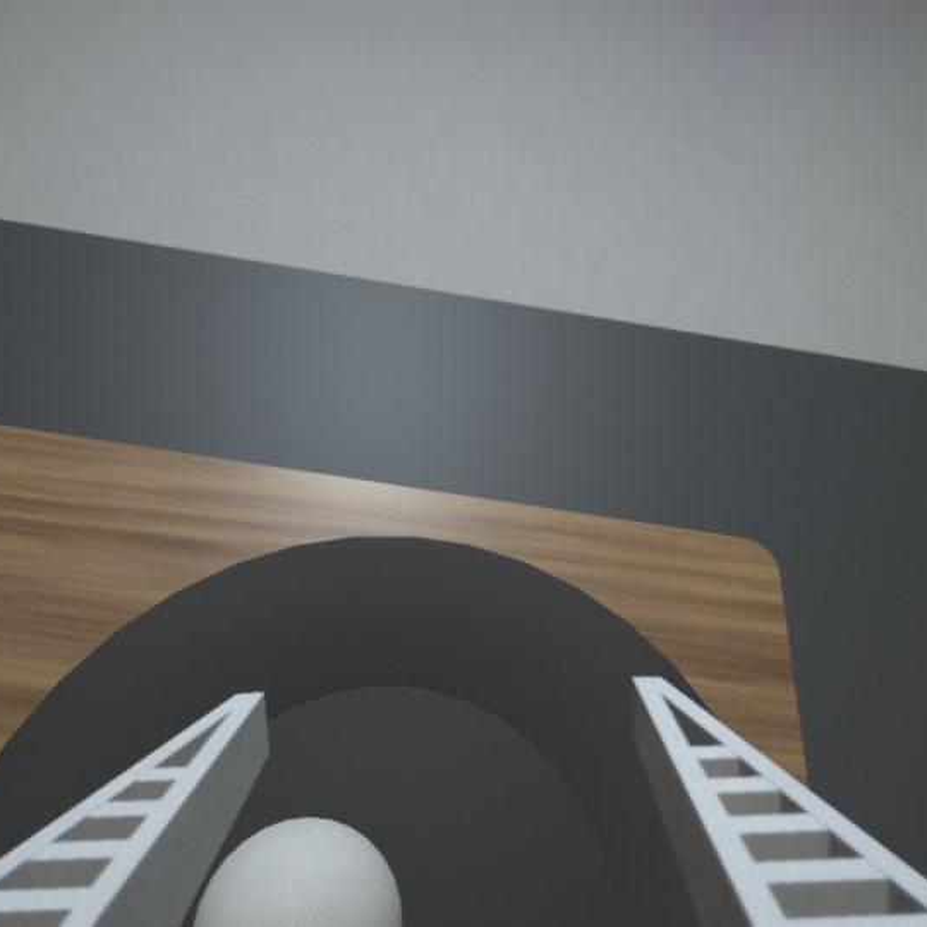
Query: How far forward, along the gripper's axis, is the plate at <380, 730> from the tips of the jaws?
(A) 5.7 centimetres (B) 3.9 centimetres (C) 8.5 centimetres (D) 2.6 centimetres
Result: C
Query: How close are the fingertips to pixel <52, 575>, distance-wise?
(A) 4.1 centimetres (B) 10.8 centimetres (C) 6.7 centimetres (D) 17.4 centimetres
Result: D
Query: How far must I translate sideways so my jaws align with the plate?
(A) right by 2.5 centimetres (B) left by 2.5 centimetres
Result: B
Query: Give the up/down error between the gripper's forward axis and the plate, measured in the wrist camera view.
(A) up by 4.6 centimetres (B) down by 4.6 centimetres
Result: B
